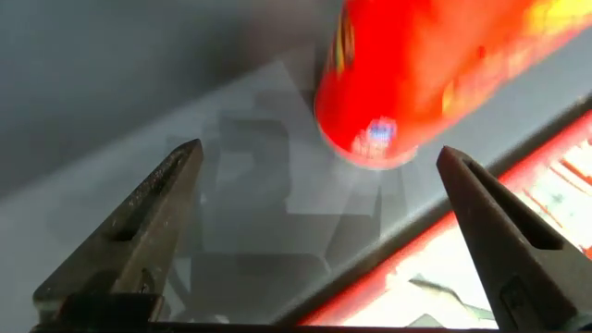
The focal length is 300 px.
Depth estimate for point (256, 277), please. A rough figure will do. -> I'd say 151 mm.
How far away does point (292, 90) sit from the point where this was shot? A rough figure will do. -> I'd estimate 180 mm.
I'd like the distance from the camera to point (57, 295). A rough figure will do. -> 64 mm from the camera.
Which is nearest the camera out of point (335, 226) and point (562, 314)? -> It looks like point (562, 314) is nearer.
Please tell me the depth of point (23, 127) as seen from the camera. A rough figure will do. -> Somewhere near 161 mm.
What's the length of the vector from point (292, 90) to point (562, 314)? A rough figure will do. -> Roughly 152 mm in a straight line.
